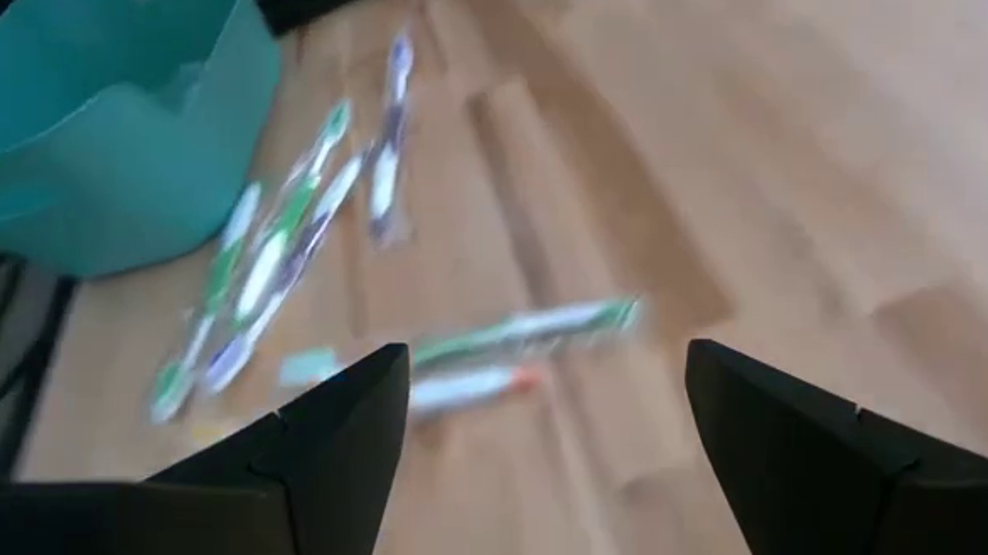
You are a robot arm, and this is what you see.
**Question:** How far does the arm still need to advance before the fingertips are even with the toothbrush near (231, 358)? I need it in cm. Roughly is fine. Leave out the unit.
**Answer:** 18

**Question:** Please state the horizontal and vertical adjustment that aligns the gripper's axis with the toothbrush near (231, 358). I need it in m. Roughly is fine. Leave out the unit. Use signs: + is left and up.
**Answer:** (+0.17, -0.10)

